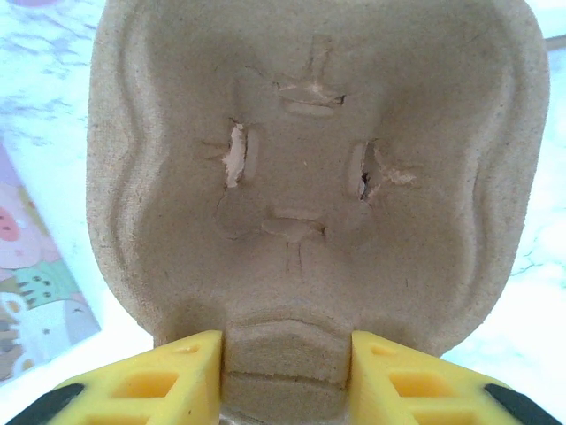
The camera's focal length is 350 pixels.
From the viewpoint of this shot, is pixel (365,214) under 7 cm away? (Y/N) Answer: N.
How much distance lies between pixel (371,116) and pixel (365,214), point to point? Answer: About 3.0 cm.
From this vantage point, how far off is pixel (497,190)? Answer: About 8.2 cm.
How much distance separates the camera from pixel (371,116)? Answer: About 10.2 cm.
